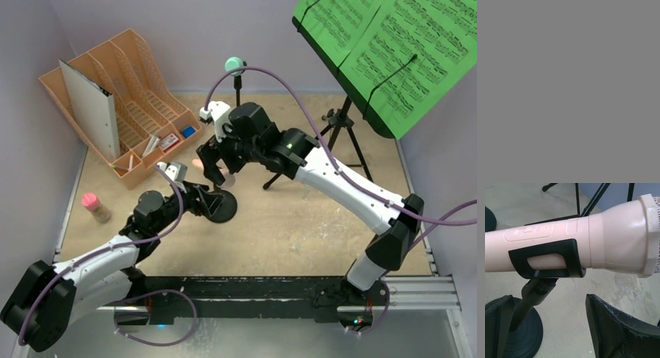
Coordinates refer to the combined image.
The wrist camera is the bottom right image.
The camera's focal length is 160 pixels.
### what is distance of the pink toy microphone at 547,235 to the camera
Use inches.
3.8 in.

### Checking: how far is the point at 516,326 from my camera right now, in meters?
0.217 m.

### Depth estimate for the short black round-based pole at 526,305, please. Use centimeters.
16.3 cm.

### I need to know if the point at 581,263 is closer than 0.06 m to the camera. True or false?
False.

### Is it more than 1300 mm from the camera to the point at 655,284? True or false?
False.

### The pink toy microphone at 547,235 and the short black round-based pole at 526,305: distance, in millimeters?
94 mm.

